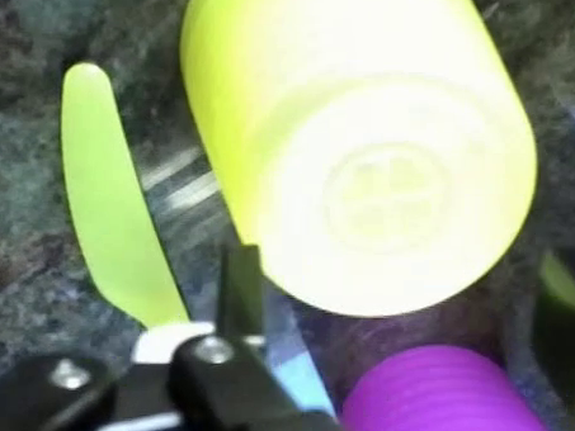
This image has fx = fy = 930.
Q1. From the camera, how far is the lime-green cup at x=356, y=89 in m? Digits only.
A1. 0.16

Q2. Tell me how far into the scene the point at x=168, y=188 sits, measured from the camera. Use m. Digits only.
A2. 0.26

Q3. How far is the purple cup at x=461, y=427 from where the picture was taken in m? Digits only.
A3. 0.25

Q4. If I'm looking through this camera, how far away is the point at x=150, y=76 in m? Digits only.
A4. 0.24

